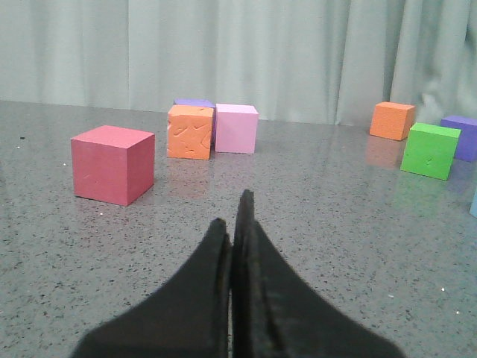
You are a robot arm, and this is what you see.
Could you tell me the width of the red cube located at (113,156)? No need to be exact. About 3 inches.
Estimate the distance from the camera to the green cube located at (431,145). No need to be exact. Approximately 20 inches.
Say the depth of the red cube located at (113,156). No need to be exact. Around 14 inches.
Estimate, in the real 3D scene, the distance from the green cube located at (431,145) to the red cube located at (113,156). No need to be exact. I get 16 inches.
